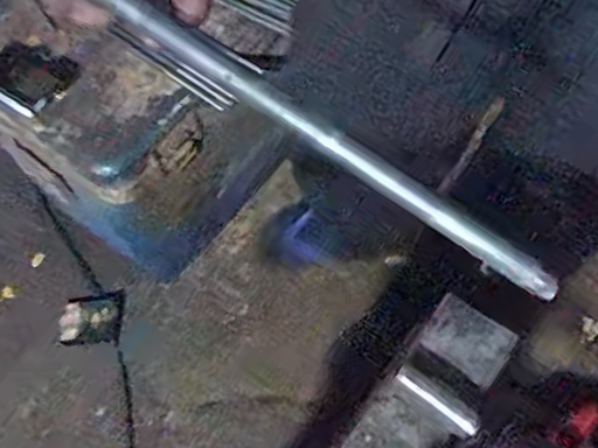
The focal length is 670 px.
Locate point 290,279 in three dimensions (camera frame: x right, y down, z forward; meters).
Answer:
(-0.015, 0.091, 1.106)

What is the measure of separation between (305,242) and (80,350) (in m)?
0.398

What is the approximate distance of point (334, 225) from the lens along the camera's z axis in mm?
1122

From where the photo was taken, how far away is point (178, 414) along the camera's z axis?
39.63 inches

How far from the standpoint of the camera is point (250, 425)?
3.297ft

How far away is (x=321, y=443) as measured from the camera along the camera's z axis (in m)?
0.990

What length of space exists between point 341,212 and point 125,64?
0.459 m

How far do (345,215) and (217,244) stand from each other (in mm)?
218

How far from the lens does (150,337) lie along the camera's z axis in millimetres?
1056

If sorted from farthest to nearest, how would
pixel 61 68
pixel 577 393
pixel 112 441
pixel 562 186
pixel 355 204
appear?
1. pixel 355 204
2. pixel 112 441
3. pixel 61 68
4. pixel 562 186
5. pixel 577 393

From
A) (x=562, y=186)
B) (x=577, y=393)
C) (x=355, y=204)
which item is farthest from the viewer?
(x=355, y=204)

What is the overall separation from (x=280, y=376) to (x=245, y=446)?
0.118 meters

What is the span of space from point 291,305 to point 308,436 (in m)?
0.209

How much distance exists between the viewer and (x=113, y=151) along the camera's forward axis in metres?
0.754

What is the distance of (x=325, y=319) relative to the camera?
1077 millimetres

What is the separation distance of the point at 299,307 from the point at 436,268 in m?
0.226

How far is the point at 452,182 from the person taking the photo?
371mm

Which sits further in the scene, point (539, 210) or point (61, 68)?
point (61, 68)

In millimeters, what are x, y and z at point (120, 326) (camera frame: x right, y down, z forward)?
(-281, 161, 1053)

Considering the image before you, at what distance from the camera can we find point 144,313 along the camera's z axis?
3.500ft

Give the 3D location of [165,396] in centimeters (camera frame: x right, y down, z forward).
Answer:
(-20.4, 26.2, 101.7)

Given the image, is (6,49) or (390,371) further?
(390,371)

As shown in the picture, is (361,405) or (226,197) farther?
(226,197)
